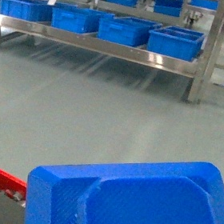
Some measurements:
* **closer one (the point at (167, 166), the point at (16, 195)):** the point at (167, 166)
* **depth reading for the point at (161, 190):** 2.7 inches
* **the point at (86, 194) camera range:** 2.6 inches
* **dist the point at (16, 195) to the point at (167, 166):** 16.5 inches
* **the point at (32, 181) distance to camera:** 2.7 inches
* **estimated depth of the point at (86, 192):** 2.6 inches
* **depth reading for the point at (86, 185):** 2.6 inches
